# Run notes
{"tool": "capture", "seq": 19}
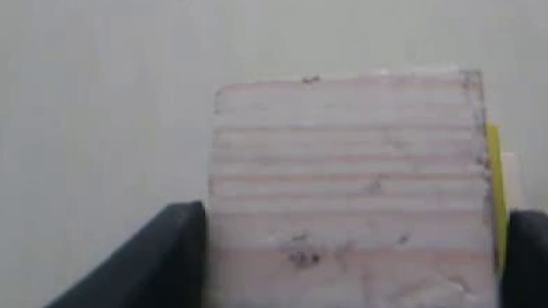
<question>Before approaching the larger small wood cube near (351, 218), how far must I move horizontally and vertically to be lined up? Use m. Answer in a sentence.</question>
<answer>Move 0.002m to the left and 0.009m up to align with the larger small wood cube near (351, 218).</answer>
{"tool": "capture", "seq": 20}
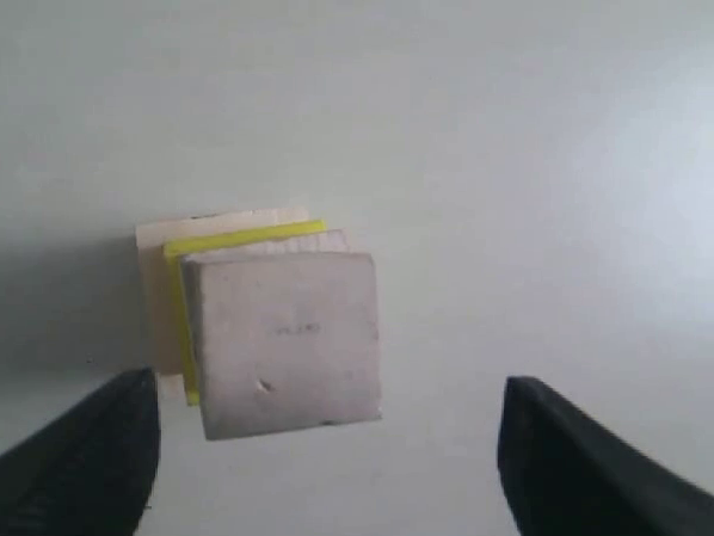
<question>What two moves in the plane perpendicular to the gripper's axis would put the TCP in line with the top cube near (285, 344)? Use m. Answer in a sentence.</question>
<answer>Jog 0.012m to the left and 0.009m up.</answer>
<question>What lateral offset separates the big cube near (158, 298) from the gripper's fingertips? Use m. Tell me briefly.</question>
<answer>0.079m to the left or so.</answer>
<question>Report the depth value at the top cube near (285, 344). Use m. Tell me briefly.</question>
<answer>0.128m from the camera.</answer>
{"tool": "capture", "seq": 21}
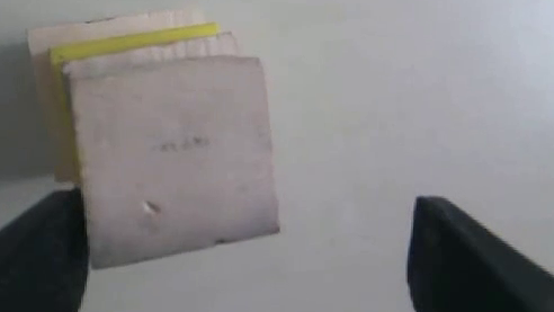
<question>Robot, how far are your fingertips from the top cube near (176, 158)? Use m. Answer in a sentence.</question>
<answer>I estimate 0.025m.</answer>
